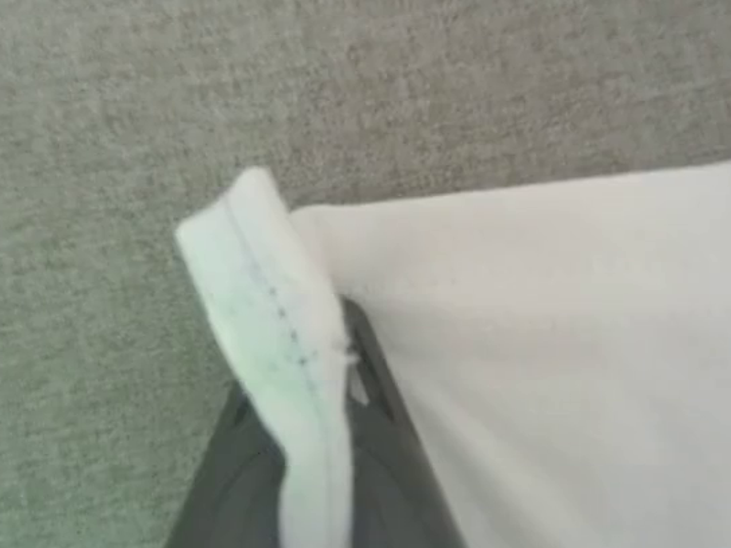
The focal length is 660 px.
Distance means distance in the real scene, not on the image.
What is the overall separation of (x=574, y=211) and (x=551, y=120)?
0.016 m

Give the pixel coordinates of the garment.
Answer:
[261, 285]

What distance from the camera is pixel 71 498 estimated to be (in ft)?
0.342

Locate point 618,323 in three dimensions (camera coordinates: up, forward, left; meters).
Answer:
(-0.008, 0.107, -0.040)

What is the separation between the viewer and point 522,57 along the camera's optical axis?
111mm

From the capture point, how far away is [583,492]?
10.7 cm

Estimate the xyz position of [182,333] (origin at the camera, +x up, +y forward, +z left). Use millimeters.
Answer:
(-10, 106, 30)

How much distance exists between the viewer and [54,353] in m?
0.105

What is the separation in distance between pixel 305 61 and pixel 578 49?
0.046 meters

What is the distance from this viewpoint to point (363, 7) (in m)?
0.109

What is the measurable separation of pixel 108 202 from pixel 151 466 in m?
0.043

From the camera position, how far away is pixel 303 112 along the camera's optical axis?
0.355 ft

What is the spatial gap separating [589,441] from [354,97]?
0.218ft

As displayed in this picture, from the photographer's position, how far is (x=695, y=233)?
0.109 meters

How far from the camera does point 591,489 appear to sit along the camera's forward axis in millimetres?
107
